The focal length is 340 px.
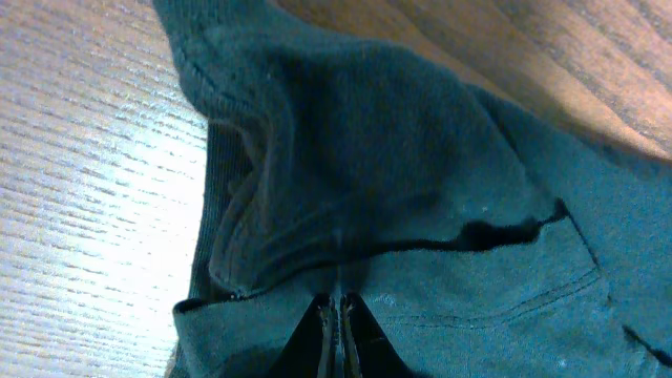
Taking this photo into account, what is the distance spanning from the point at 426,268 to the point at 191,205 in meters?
0.07

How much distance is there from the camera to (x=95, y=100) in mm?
88

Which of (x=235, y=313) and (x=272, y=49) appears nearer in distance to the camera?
(x=272, y=49)

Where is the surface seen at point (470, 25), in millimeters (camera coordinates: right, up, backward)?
(37, 46, -94)

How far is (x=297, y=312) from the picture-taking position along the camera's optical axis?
104mm

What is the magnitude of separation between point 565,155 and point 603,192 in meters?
0.02

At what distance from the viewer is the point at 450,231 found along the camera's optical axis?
0.351 feet

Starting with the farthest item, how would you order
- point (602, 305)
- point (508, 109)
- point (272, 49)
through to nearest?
point (602, 305) > point (508, 109) > point (272, 49)

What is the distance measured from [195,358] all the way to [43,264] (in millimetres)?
54

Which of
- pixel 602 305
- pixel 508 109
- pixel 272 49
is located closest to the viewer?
pixel 272 49

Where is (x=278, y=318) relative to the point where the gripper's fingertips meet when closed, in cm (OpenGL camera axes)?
(-1.8, -0.6, -0.9)

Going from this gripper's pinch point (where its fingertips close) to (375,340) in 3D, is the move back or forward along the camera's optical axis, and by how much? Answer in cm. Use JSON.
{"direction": "back", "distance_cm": 3.0}

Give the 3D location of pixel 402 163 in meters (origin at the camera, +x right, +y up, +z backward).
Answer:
(0.017, 0.007, -0.094)

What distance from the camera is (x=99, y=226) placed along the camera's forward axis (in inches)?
3.90

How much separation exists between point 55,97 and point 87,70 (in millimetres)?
11

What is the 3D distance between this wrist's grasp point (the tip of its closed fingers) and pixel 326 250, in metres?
0.02

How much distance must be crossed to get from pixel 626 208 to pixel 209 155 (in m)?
0.14

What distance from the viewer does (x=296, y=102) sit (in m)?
0.09

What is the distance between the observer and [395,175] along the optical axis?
95 mm

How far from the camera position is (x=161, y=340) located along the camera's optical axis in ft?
0.38

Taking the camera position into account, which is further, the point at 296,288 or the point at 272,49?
the point at 296,288

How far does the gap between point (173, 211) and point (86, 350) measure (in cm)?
6.0

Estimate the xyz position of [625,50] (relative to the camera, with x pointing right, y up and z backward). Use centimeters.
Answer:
(8.7, 4.2, -10.3)

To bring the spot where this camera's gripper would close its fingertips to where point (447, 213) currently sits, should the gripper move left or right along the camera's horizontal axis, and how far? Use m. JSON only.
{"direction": "right", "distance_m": 0.034}

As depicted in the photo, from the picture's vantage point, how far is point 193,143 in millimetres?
95

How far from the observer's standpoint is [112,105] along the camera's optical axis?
0.09 meters

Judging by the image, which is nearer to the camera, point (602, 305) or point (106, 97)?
point (106, 97)
